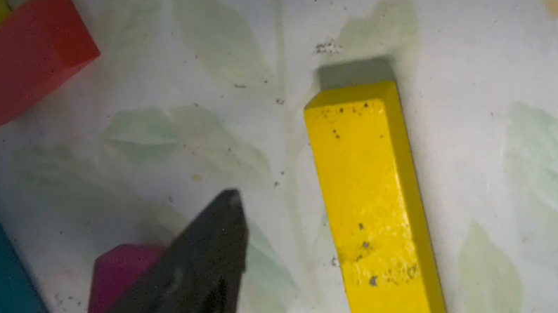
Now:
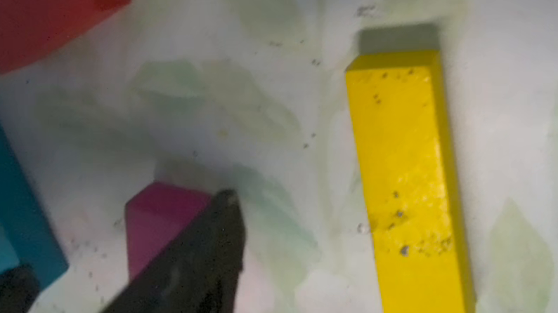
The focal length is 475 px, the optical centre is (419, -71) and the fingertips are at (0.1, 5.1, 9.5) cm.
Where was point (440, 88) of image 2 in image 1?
[397, 118]
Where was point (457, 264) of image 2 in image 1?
[424, 290]
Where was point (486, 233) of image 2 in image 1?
[455, 256]
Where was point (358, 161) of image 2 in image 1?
[323, 196]
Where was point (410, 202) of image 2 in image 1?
[375, 233]
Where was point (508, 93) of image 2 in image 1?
[464, 118]
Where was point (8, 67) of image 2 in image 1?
out of view
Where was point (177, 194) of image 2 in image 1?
[140, 251]
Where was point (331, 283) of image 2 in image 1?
out of view
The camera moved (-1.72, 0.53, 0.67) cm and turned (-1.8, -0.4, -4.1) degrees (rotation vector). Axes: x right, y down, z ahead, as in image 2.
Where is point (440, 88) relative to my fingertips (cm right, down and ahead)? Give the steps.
Match in image 1: (397, 118)
Lens distortion: small
Corrected for the turn = (397, 118) rotated by (1.8, 0.4, 4.1) degrees = (388, 99)
Disparity in x = 388 − 440 = -52 px
Pixels from centre = 388 − 419 = -31 px
Depth = (focal length × move right − pixels from centre × move ahead) / disparity = (475 × (-1.72) − (-31) × 0.67) / (-52) = (-817 − (-20.77)) / (-52) = -796.23 / (-52) = 15.3 cm
Right of the camera ≈ 0.7 cm
Down from the camera ≈ 4.8 cm
Offset = (right, down, depth) − fingertips = (0.7, 4.8, 15.3) − (0.1, 5.1, 9.5) = (0.6, -0.3, 5.8) cm
Between the fingers? no
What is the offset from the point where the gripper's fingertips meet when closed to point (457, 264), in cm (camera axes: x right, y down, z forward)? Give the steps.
Match in image 1: (424, 290)
Lens distortion: small
Corrected for the turn = (424, 290) rotated by (1.8, 0.4, 4.1) degrees = (402, 267)
Disparity in x = 402 − 457 = -55 px
Pixels from centre = 402 − 419 = -17 px
Depth = (focal length × move right − pixels from centre × move ahead) / disparity = (475 × (-1.72) − (-17) × 0.67) / (-55) = (-817 − (-11.39)) / (-55) = -805.61 / (-55) = 14.6 cm
Right of the camera ≈ 1.2 cm
Down from the camera ≈ 9.6 cm
Offset = (right, down, depth) − fingertips = (1.2, 9.6, 14.6) − (0.1, 5.1, 9.5) = (1.1, 4.5, 5.1) cm
Between the fingers? no
